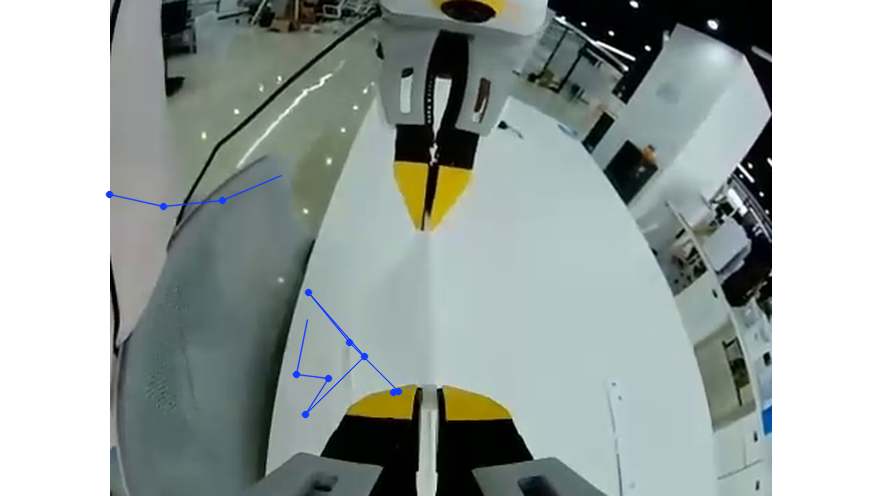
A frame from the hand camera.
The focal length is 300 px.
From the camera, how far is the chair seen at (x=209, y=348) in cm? It's about 21.6 centimetres away.
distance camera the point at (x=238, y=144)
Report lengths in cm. It's about 180.6 centimetres away.
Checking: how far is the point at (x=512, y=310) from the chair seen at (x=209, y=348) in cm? Estimated: 46.2 centimetres.
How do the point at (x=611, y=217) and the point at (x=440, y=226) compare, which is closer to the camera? I'd say the point at (x=440, y=226).
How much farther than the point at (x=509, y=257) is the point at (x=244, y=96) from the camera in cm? 157.6 centimetres behind.
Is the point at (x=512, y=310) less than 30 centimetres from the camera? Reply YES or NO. NO
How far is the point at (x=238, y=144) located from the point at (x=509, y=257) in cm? My estimate is 224.6 centimetres.
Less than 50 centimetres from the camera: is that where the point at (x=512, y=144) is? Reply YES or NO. NO
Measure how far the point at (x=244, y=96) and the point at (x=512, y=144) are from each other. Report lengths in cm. It's about 273.6 centimetres.
